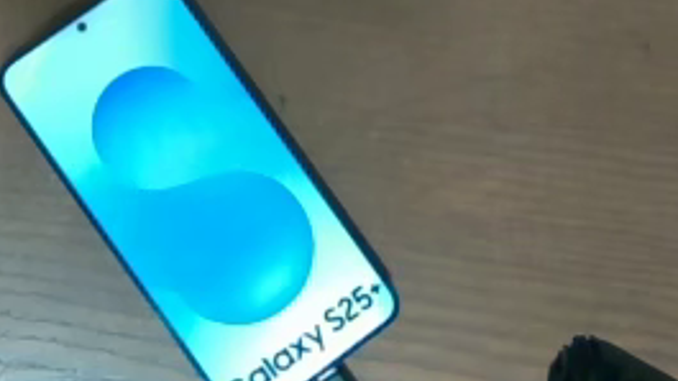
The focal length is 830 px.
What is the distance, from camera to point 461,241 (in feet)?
1.10

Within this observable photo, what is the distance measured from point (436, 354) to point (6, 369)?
0.16 m

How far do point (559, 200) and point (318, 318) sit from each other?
4.16 inches

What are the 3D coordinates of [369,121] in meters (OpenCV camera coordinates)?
(0.010, -0.027, 0.323)

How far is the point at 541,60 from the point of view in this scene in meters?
0.34

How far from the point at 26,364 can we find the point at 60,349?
13mm

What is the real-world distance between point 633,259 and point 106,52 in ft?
0.71

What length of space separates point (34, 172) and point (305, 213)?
0.10 metres

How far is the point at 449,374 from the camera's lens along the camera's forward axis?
33.4 centimetres

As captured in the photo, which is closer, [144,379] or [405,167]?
[144,379]

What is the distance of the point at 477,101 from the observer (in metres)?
0.34

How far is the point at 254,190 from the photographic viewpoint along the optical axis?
0.30 metres

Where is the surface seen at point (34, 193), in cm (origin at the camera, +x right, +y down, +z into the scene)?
(-11.0, 0.2, 29.0)

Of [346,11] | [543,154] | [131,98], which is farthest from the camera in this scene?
[543,154]

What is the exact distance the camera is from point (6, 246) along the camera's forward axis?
0.29 meters

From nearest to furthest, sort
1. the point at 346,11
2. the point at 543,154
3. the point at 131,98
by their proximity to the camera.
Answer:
the point at 131,98, the point at 346,11, the point at 543,154

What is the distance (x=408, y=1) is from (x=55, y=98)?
0.459 feet

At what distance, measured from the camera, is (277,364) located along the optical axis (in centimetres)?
30.8

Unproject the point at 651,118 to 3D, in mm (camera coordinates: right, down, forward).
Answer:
(119, -29, 355)

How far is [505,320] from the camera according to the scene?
1.113ft

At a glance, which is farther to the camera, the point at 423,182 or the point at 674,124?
the point at 674,124

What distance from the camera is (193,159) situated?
296mm
